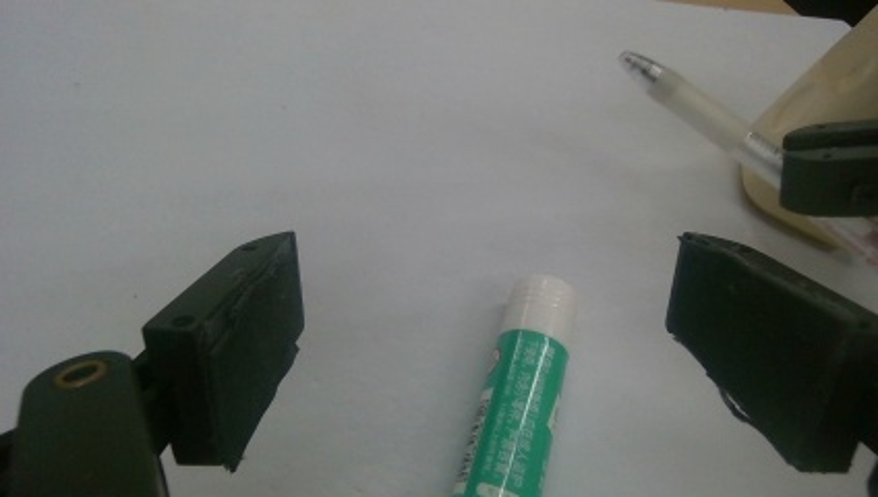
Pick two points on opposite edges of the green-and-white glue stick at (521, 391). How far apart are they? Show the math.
Real span ≈ 2.4 cm
Endpoints: (484, 381), (558, 402)
Apparent span = √((558 - 484)² + (402 - 381)²) = 77 px
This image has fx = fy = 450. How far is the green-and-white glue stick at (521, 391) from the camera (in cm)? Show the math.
Distance = focal length · real span / apparent span = 450 · 2.4 / 77 = 14.0 cm
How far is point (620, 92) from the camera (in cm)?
30.2
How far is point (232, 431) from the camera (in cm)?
7.0
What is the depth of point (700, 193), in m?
0.26
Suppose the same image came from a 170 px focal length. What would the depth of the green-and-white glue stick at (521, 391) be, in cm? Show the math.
Distance = focal length · real span / apparent span = 170 · 2.4 / 77 = 5.3 cm
